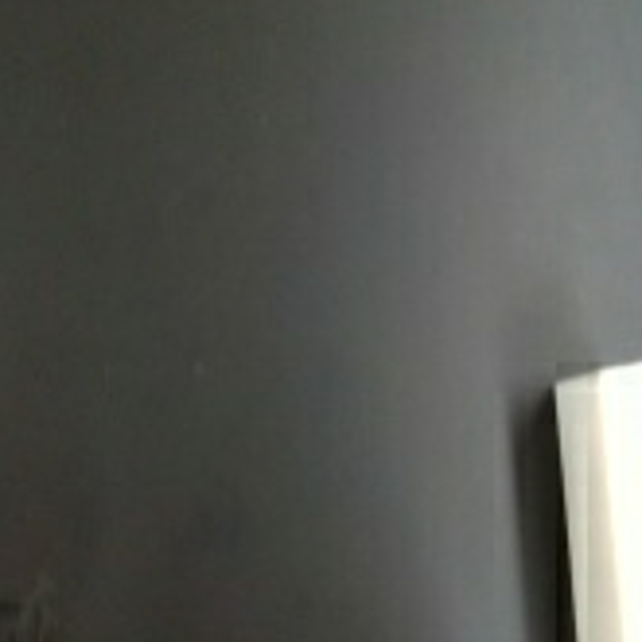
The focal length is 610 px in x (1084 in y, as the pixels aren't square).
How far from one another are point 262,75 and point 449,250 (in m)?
0.074

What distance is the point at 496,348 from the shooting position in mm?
215

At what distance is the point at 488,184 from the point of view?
0.723 feet

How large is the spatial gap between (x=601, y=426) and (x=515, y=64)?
82 mm

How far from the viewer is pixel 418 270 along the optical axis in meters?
0.215

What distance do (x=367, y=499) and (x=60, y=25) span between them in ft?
0.447

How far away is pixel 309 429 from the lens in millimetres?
206

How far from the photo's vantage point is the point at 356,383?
0.209 metres

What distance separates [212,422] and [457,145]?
0.336ft

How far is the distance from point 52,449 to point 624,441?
17.9 centimetres

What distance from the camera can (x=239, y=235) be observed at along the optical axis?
21.0 centimetres

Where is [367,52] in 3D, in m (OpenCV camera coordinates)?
(0.017, -0.054, 0.220)

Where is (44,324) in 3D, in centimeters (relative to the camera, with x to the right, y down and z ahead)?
(-8.8, 0.1, 20.1)

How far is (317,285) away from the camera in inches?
8.30

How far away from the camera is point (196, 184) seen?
21.0cm

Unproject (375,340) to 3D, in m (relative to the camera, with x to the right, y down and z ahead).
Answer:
(0.019, 0.004, 0.211)

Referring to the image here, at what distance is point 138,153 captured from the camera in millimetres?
208

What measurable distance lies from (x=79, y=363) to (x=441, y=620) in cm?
12.8
